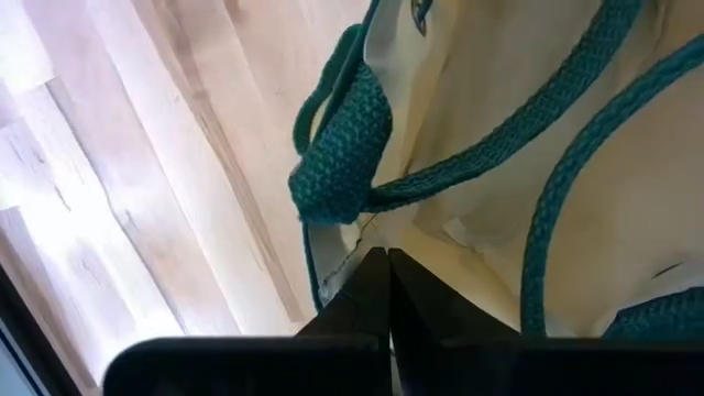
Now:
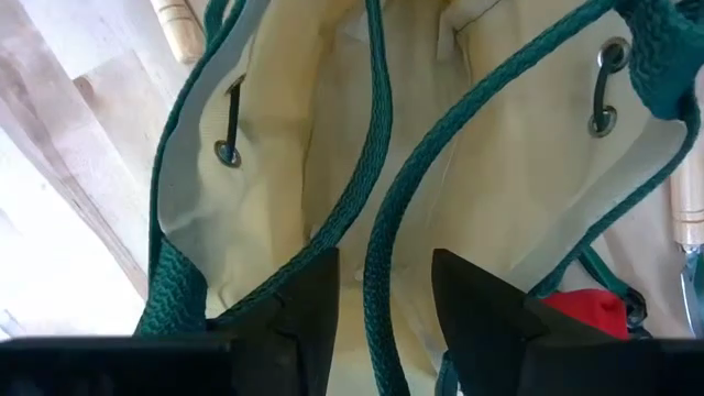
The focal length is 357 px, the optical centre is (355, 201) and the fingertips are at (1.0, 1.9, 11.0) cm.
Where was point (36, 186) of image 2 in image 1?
[170, 98]
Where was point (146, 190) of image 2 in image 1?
[271, 114]
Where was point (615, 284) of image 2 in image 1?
out of view
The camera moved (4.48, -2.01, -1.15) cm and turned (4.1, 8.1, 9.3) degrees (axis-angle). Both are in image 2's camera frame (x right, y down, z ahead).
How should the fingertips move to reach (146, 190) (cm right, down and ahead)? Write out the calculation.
Match in image 1: (271, 114)
Lens distortion: small
Corrected for the turn = (271, 114) rotated by (-4.1, -8.1, -9.3) degrees = (206, 156)
Parallax in x = 206 - 146 = 60 px
Pixels from centre = 206 - 355 = -149 px
Depth = (focal length * move right - pixels from centre * move ahead) / parallax = (357 * 4.48 - (-149) * (-1.15)) / 60 = (1599.36 - 171.35) / 60 = 1428.01 / 60 = 23.8 cm
Right of the camera = (x - centre x) * depth / focal length = (146 - 355) * 23.8 / 357 = -13.9 cm
Down from the camera = (y - centre y) * depth / focal length = (190 - 201) * 23.8 / 357 = -0.7 cm
Offset = (right, down, depth) - fingertips = (-13.9, -0.7, 23.8) - (1.0, 1.9, 11.0) = (-14.9, -2.6, 12.8) cm
Between the fingers? no
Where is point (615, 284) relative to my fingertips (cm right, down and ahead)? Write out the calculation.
Match in image 1: out of view, so can't triangulate
Depth by eye: about 24.1 cm
Right of the camera: about 17.8 cm
Down from the camera: about 5.7 cm
Offset = (right, down, depth) - fingertips = (17.8, 5.7, 24.1) - (1.0, 1.9, 11.0) = (16.8, 3.8, 13.1) cm
Between the fingers? no
